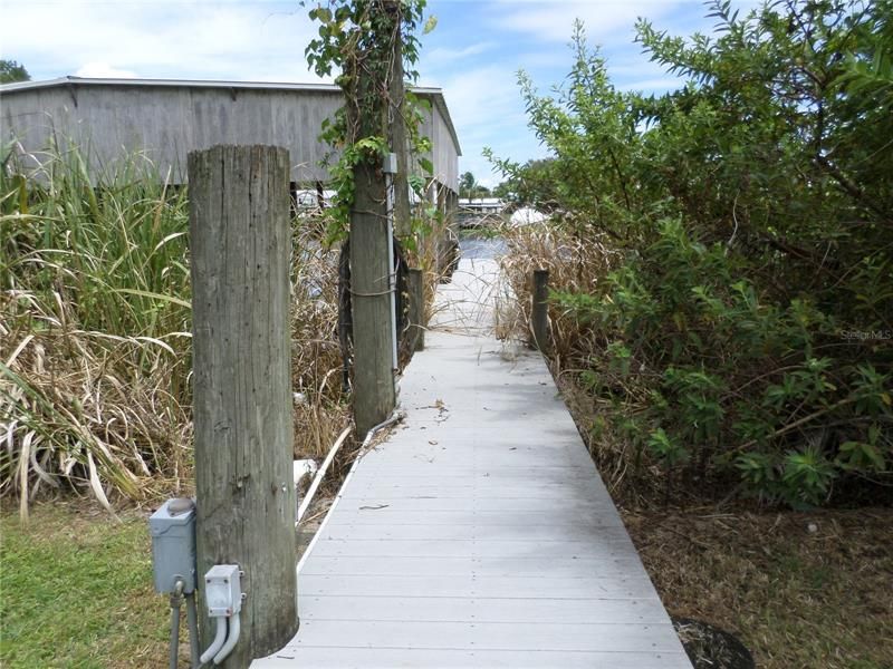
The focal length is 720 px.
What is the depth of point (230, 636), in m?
2.109
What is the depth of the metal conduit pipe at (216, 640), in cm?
211.3
